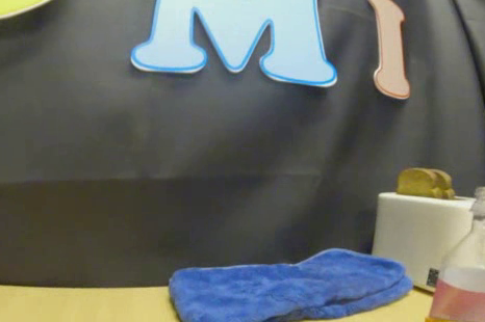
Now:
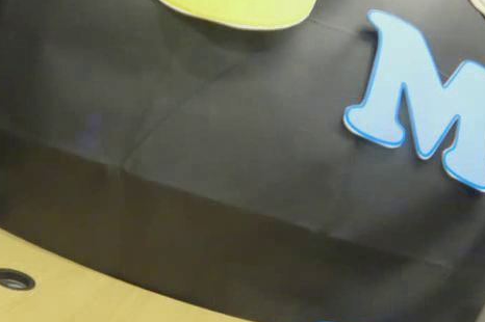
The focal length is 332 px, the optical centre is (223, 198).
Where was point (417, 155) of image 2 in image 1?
[228, 70]
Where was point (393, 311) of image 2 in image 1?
[269, 237]
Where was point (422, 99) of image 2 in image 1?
[220, 16]
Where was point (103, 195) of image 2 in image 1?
out of view
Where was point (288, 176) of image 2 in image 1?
[89, 135]
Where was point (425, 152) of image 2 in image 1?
[235, 64]
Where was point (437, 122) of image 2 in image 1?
[244, 32]
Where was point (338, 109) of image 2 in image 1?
[126, 54]
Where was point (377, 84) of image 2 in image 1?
[162, 17]
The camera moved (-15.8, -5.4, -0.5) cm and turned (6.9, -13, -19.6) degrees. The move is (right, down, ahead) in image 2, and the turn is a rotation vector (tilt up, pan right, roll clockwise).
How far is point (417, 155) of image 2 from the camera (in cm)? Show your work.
Same point in image 1: (228, 70)
Lens distortion: too large to triangulate
Depth ≈ 53.2 cm
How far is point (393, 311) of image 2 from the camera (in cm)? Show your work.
Same point in image 1: (269, 237)
Lens distortion: too large to triangulate
Depth ≈ 53.2 cm
